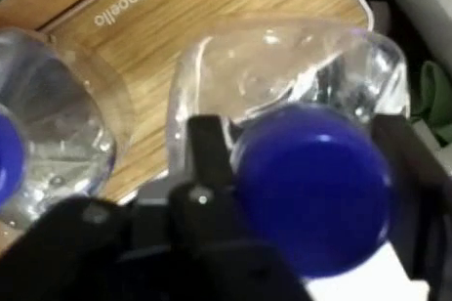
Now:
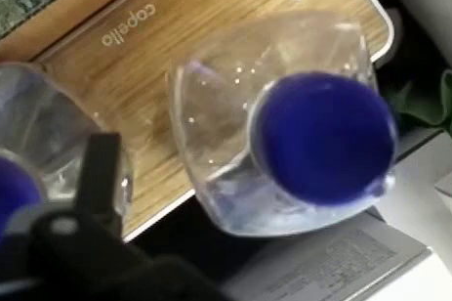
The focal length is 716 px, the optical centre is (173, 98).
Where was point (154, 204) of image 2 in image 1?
[139, 176]
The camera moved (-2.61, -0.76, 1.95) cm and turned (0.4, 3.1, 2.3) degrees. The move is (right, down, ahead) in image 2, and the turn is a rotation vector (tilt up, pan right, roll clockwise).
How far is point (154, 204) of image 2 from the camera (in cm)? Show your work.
Match in image 1: (139, 176)
Lens distortion: small
With the camera's turn undone = (139, 176) rotated by (-0.4, -3.1, -2.3) degrees = (103, 183)
Shift in x = 103 - 154 = -51 px
Pixels from centre = 103 - 173 = -70 px
Depth = (focal length * move right - pixels from centre * move ahead) / shift = (716 * (-2.61) - (-70) * 1.95) / (-51) = (-1868.76 - (-136.5)) / (-51) = -1732.26 / (-51) = 34.0 cm
